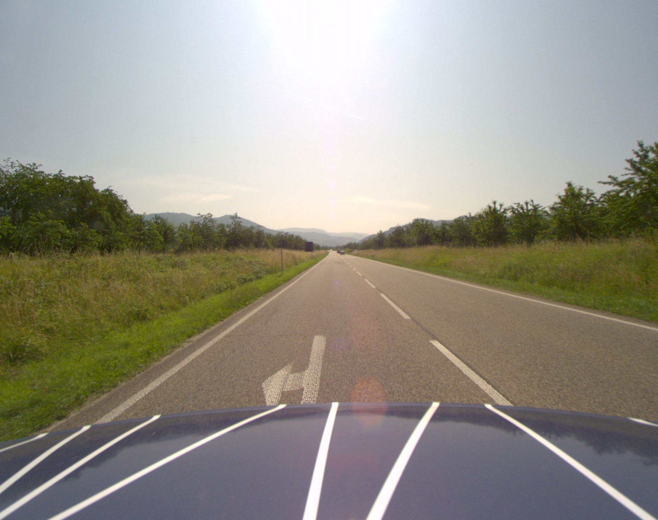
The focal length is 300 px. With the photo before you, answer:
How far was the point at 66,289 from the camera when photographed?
7.48m

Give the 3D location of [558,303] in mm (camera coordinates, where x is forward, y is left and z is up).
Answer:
(8296, -6499, -1221)

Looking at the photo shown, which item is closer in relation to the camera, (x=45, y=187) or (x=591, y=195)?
(x=591, y=195)

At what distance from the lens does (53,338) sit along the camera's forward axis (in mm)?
5527

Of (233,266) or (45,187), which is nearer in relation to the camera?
(233,266)

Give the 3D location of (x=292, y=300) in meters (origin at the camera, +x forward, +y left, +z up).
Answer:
(10.76, 1.29, -1.45)

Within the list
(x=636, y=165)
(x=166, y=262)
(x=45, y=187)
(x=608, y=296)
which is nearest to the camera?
(x=608, y=296)

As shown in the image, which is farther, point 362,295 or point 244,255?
point 244,255

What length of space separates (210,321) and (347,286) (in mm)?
7766

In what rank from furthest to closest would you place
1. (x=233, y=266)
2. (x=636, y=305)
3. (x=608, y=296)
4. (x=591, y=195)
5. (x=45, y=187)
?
(x=45, y=187) > (x=591, y=195) > (x=233, y=266) > (x=608, y=296) > (x=636, y=305)

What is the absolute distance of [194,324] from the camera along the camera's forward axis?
7252 millimetres

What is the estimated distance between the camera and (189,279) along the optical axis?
11283 mm

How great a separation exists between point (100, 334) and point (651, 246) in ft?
54.6

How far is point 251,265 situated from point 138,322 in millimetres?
12624

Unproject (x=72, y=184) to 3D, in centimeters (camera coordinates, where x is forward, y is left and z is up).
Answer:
(4006, 3399, 1000)

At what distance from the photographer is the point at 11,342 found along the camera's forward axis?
5010mm

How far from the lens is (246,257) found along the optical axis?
73.4ft

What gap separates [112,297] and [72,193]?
42.6 metres

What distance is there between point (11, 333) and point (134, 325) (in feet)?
7.49

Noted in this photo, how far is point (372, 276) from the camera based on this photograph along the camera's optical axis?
19.0m

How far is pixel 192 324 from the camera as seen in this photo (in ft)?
23.8

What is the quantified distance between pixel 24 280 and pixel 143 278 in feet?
9.51

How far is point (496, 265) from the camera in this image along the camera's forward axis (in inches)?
625
